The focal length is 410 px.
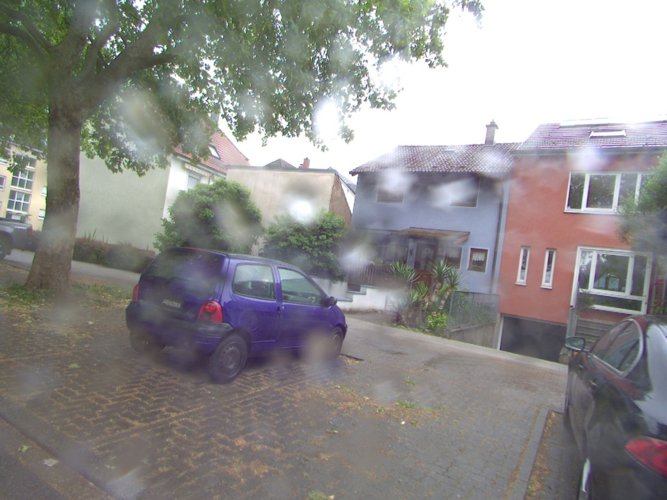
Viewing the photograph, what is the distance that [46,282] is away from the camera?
7927mm

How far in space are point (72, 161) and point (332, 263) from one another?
36.9 feet

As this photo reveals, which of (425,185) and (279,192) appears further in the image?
(279,192)

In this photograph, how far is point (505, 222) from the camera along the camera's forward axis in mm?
16103

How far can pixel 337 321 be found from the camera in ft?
21.6

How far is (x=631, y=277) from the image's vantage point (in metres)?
13.6

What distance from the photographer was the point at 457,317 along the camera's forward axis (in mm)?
10975

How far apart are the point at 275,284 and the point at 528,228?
521 inches

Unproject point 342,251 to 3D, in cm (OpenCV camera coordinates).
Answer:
(39, 4, 1833)

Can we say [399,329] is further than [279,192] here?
No

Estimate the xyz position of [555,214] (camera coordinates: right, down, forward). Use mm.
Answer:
(8287, -1273, 15211)

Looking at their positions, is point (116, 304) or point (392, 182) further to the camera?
point (392, 182)

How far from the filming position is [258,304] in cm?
493

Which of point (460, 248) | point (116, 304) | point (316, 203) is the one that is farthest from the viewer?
point (316, 203)

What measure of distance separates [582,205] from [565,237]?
1.25 m

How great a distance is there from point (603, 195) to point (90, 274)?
66.5 feet

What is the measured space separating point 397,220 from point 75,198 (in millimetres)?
13025

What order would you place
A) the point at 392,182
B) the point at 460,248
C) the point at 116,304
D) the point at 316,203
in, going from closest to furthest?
the point at 116,304, the point at 460,248, the point at 392,182, the point at 316,203

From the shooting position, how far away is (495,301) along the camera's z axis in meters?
15.2

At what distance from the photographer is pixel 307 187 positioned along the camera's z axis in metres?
22.0

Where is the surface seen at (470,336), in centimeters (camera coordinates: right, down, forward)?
(402, 243, 1189)

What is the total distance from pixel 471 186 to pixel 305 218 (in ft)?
26.6

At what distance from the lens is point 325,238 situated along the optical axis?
17686mm
